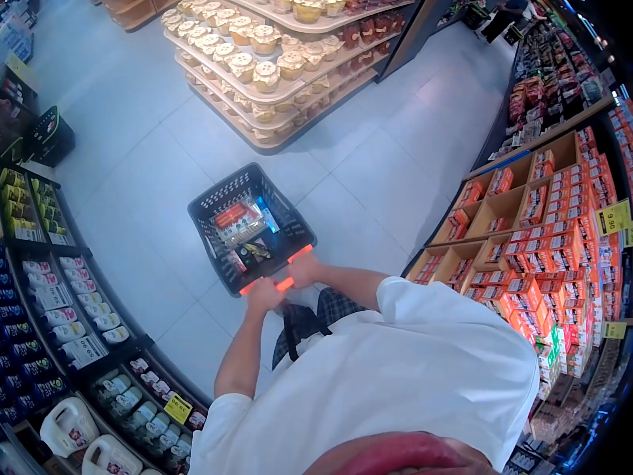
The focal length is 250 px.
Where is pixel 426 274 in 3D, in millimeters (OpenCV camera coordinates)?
(688, 234, 1408)

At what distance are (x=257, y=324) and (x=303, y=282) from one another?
167 mm

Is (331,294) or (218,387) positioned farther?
(331,294)

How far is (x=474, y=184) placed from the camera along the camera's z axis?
1563mm

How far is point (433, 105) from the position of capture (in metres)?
1.820

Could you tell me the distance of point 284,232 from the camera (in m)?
1.416

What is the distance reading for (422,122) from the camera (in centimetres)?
184.3

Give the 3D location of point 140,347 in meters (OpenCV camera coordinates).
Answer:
(-1.053, 0.708, 1.107)

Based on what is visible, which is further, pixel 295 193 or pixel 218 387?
pixel 295 193

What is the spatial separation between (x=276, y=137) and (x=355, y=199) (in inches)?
25.09

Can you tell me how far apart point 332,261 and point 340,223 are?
243 millimetres

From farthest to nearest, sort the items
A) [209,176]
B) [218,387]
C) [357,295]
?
[209,176]
[357,295]
[218,387]

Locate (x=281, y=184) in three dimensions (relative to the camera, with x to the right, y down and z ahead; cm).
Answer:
(-21.1, -32.1, 144.7)

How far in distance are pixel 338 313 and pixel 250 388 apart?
0.386 m

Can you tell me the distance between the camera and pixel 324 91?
124.5cm

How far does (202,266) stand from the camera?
1.398m

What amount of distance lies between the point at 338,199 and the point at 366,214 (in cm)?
22.3

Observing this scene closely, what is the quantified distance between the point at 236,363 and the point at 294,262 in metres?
0.317

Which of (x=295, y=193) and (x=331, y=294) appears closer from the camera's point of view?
(x=331, y=294)

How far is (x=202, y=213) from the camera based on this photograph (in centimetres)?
104.2

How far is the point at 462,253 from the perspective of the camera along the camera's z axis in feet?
4.036

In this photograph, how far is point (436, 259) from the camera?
1472 millimetres

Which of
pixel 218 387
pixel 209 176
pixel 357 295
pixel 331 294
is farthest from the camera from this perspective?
pixel 209 176
